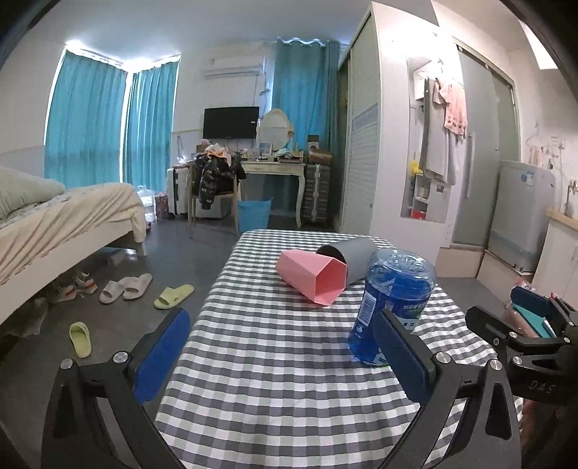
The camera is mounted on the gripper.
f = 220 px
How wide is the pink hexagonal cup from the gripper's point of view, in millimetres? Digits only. 56
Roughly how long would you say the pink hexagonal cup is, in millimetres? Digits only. 108
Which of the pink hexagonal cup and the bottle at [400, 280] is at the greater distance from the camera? pink hexagonal cup
